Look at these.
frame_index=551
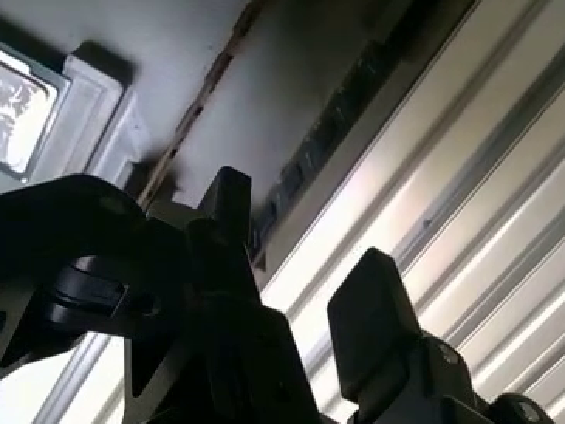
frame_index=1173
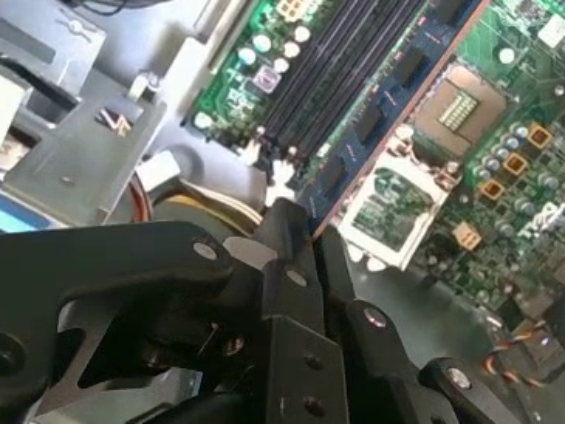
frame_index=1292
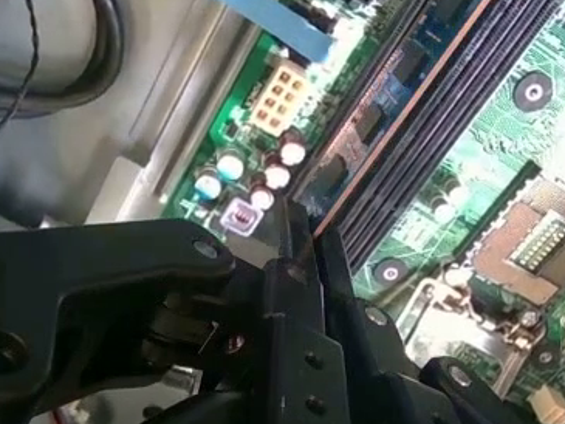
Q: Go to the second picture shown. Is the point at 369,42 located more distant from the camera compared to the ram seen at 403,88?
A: yes
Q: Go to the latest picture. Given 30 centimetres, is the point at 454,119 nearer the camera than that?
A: yes
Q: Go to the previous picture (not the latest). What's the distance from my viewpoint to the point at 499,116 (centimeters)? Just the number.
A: 33
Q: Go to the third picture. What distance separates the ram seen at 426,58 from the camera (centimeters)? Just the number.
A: 18
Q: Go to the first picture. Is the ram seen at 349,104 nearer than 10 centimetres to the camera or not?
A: no
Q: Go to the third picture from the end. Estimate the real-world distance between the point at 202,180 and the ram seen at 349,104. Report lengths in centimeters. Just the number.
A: 5
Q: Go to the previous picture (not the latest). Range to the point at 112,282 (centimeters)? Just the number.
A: 9
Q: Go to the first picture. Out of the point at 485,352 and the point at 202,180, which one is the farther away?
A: point at 485,352
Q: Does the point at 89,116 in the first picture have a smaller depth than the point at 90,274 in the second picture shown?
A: no
